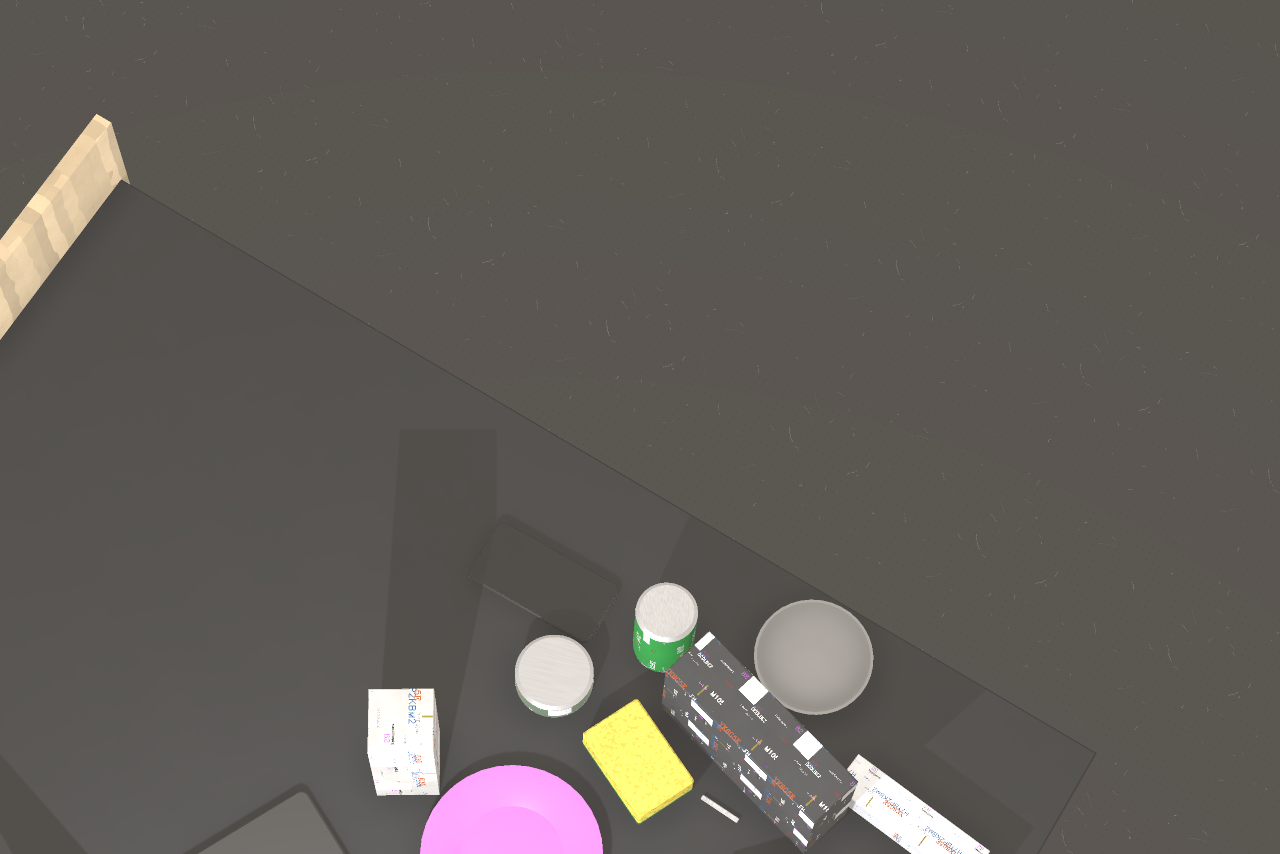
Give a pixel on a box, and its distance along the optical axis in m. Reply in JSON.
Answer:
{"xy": [757, 742], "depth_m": 3.131}

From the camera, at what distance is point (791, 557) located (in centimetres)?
407.5

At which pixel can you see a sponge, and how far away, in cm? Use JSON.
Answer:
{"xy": [637, 761], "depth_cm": 322.9}

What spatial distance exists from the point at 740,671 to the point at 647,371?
3.490 feet

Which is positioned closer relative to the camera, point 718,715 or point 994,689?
point 718,715

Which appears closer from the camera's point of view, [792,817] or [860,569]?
[792,817]

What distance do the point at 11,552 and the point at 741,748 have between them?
2.765 ft

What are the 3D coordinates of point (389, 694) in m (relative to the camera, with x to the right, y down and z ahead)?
(-0.256, 0.273, 3.100)

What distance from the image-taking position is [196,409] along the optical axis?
3.398 metres

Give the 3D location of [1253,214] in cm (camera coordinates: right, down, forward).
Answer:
(86.3, -29.9, 427.3)

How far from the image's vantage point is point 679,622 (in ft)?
10.492

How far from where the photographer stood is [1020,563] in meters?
4.081

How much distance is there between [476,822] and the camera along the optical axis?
3237mm

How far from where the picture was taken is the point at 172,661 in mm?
3294

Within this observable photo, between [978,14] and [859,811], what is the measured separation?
5.031 feet

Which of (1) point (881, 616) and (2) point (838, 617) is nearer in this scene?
(2) point (838, 617)

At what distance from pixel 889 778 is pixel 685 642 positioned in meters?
0.262

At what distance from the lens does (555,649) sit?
327.4 centimetres

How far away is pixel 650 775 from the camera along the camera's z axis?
3.224 m
